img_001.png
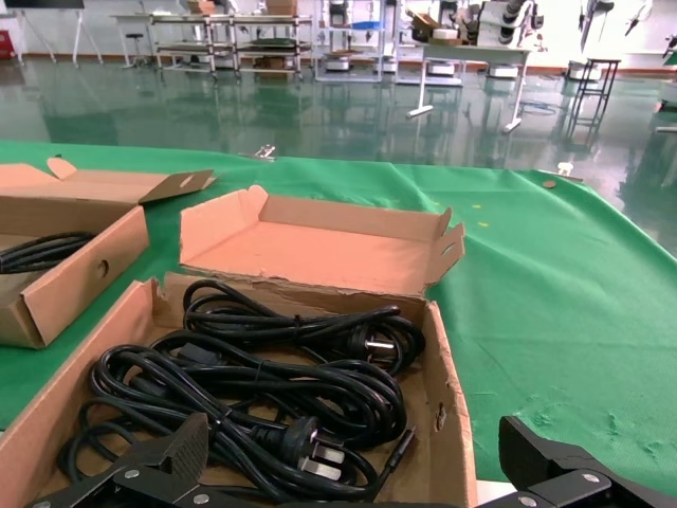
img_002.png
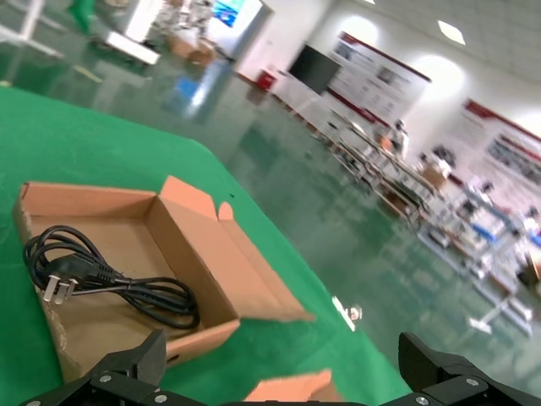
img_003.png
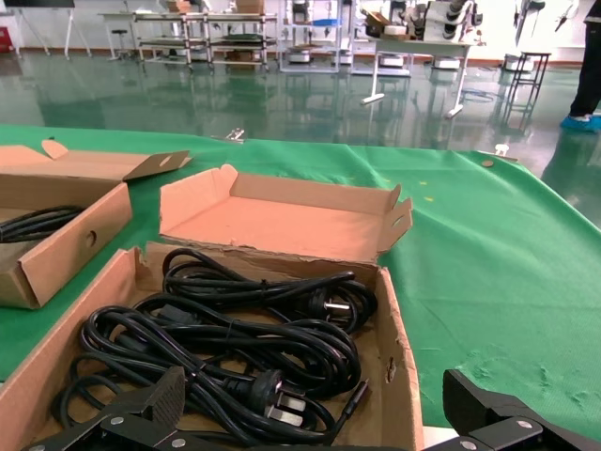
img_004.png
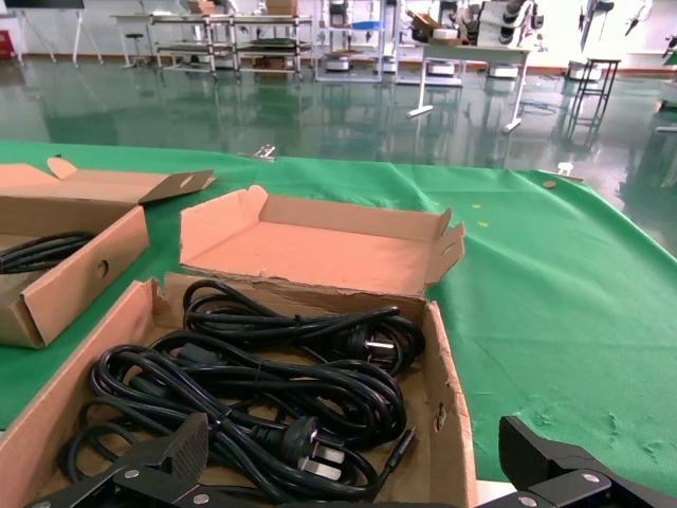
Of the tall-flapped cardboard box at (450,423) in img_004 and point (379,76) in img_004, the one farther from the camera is point (379,76) in img_004.
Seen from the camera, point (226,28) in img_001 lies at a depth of 4.78 metres.
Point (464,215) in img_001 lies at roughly 0.56 metres from the camera.
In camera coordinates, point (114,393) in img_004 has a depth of 0.27 metres.
